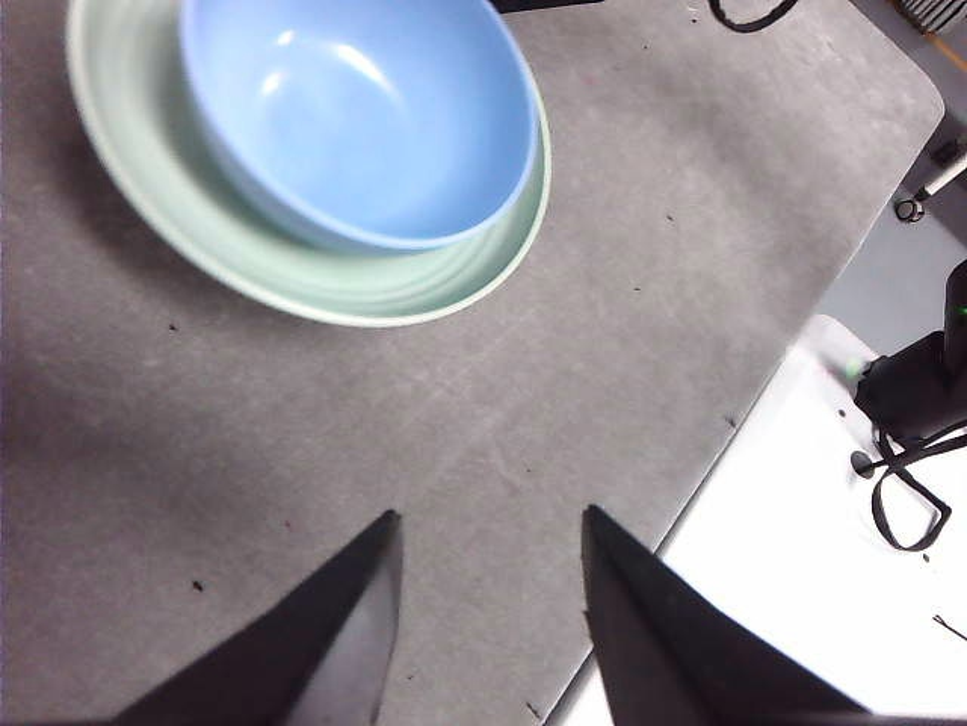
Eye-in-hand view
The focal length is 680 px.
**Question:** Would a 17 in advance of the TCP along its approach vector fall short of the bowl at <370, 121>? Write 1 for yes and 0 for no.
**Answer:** 0

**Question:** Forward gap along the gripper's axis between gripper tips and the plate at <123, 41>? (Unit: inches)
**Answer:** 9.5 in

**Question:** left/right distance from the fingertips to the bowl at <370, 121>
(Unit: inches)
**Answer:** left: 2.6 in

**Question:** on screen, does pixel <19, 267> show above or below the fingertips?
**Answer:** above

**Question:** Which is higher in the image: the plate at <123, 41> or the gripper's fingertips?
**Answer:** the plate at <123, 41>

